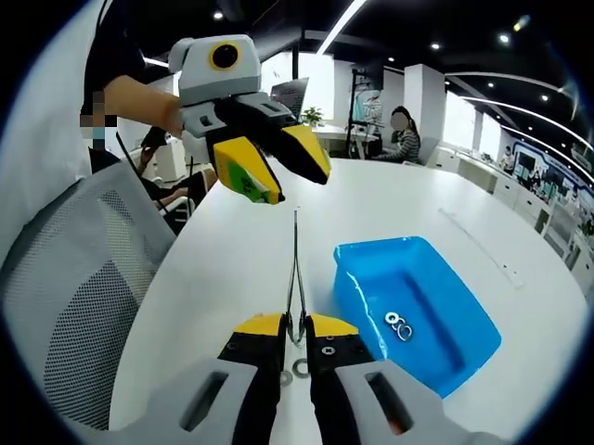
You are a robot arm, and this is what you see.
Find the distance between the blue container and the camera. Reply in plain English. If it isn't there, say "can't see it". From the lens, the blue container is about 7.0 inches away.
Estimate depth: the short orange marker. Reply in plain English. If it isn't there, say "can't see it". can't see it
